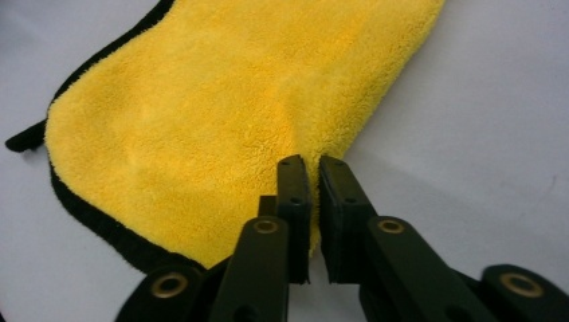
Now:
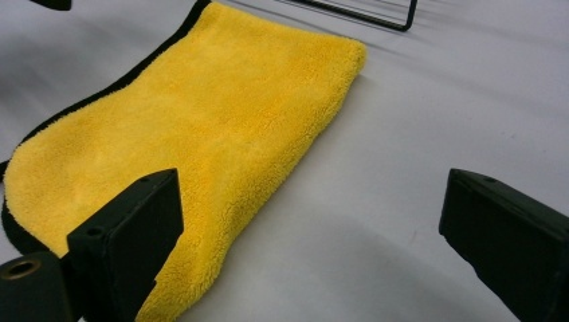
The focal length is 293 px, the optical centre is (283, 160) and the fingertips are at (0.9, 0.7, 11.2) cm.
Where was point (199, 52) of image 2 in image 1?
out of view
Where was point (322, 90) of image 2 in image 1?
[415, 0]
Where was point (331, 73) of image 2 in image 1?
out of view
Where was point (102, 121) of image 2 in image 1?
[140, 67]
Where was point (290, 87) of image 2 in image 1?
[369, 4]
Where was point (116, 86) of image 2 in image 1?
[145, 23]
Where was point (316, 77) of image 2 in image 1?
out of view
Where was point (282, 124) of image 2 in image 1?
[367, 42]
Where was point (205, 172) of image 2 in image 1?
[282, 119]
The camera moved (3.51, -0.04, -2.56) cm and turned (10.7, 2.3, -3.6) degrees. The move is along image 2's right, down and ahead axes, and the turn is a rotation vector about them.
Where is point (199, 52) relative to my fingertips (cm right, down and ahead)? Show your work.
Same point in image 1: out of view, so can't triangulate
Depth by eye: about 21.4 cm
Right of the camera = (x - centre x) * depth / focal length = (199 - 283) * 21.4 / 293 = -6.1 cm
Down from the camera = (y - centre y) * depth / focal length = (52 - 160) * 21.4 / 293 = -7.9 cm
Offset = (right, down, depth) - fingertips = (-6.1, -7.9, 21.4) - (0.9, 0.7, 11.2) = (-7.0, -8.6, 10.2) cm
Would the fingertips close on that exact spot? no
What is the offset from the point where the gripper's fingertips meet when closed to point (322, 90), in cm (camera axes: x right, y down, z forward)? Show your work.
Same point in image 1: (415, 0)
Lens distortion: small
With the camera's turn undone = (415, 0) rotated by (-10.7, -2.3, 3.6) degrees = (399, 74)
Disparity in x = 399 - 322 = 77 px
Pixels from centre = 399 - 283 = 116 px
Depth = (focal length * move right - pixels from centre * move ahead) / disparity = (293 * 3.51 - 116 * (-2.56)) / 77 = (1028.43 - (-296.96)) / 77 = 1325.39 / 77 = 17.2 cm
Right of the camera = (x - centre x) * depth / focal length = (322 - 283) * 17.2 / 293 = 2.3 cm
Down from the camera = (y - centre y) * depth / focal length = (90 - 160) * 17.2 / 293 = -4.1 cm
Offset = (right, down, depth) - fingertips = (2.3, -4.1, 17.2) - (0.9, 0.7, 11.2) = (1.4, -4.8, 6.0) cm
Would the fingertips close on that exact spot? no
